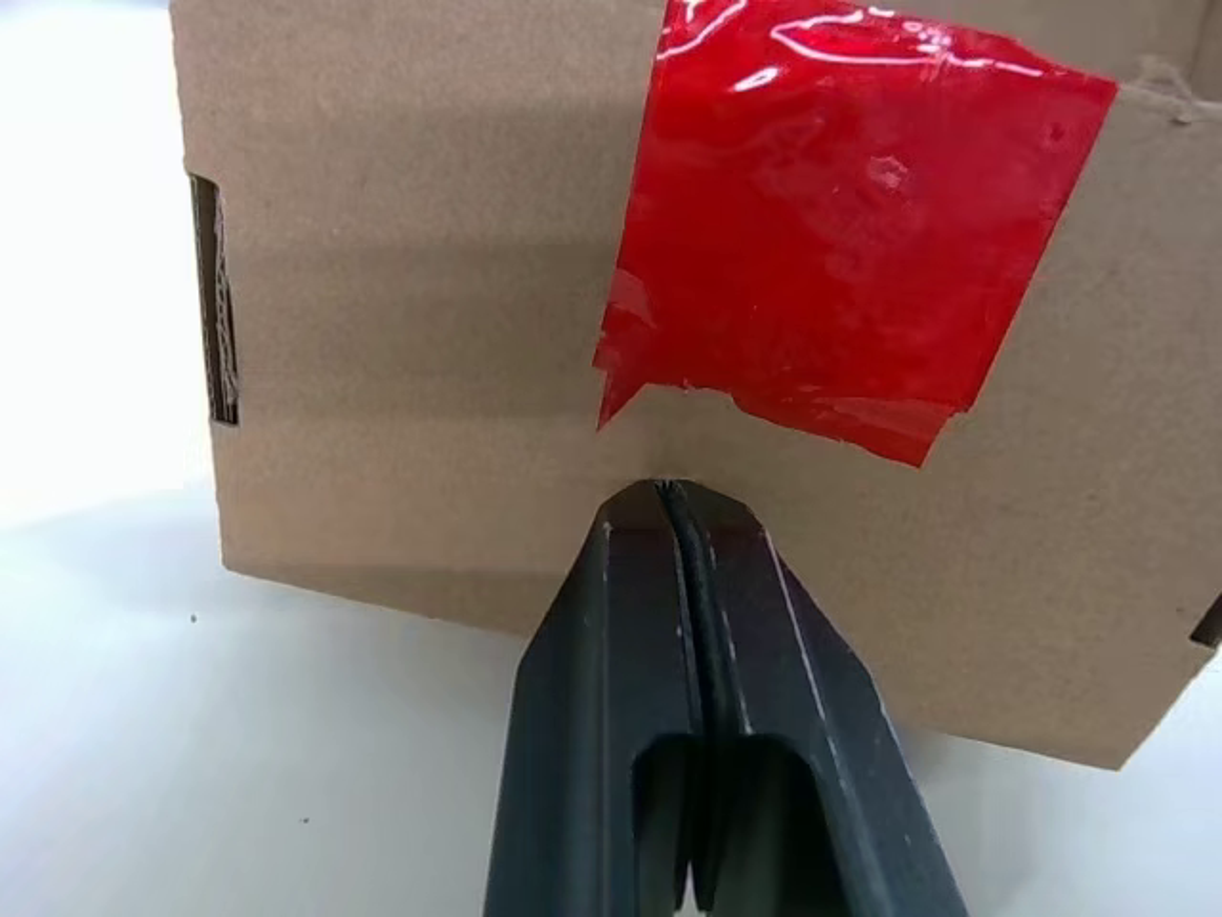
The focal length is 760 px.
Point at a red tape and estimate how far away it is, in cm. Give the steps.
Position in the image: (854, 180)
Endpoints: (630, 194), (1030, 276)
Apparent size = √((1030 − 630)² + (276 − 194)²) = 408 px
Actual size ≈ 4.2 cm
Distance = focal length × actual size ÷ apparent size = 760 × 4.2 ÷ 408 = 7.8 cm
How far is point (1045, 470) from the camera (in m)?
0.087
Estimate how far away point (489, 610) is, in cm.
10.5
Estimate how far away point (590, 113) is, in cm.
7.7
